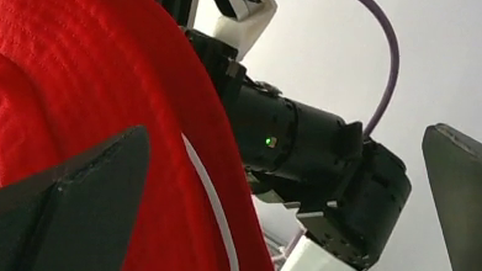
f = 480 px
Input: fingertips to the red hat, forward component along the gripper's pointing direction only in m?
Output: 0.06 meters
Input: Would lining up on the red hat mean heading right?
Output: No
